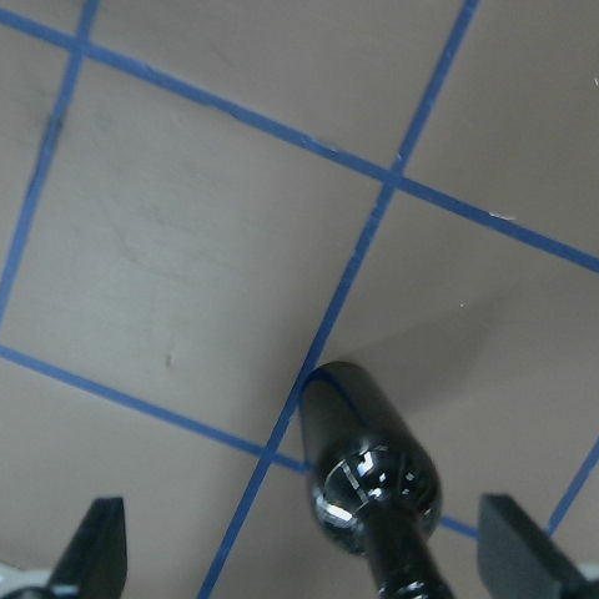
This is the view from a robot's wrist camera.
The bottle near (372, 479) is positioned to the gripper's right.
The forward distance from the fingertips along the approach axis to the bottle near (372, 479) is 13.3 centimetres.
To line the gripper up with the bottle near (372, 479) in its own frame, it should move 4.9 centimetres right and 4.9 centimetres down.
